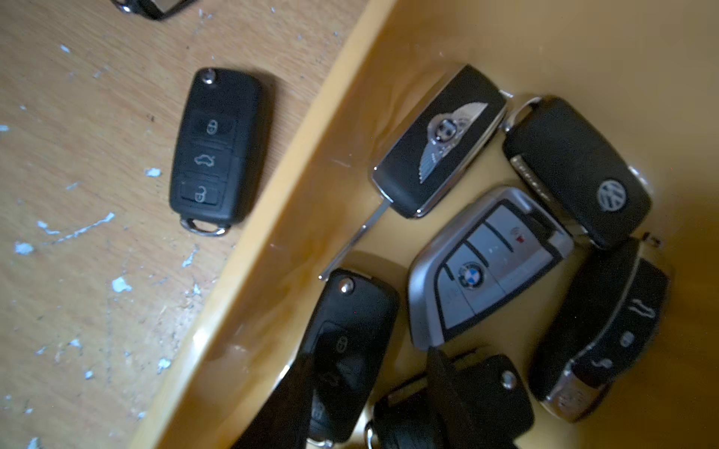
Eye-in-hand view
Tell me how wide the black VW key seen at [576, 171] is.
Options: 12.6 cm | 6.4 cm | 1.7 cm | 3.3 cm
3.3 cm
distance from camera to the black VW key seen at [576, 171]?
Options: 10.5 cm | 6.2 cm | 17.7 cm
10.5 cm
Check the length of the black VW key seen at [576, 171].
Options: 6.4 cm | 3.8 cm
6.4 cm
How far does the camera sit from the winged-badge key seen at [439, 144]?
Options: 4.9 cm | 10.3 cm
10.3 cm
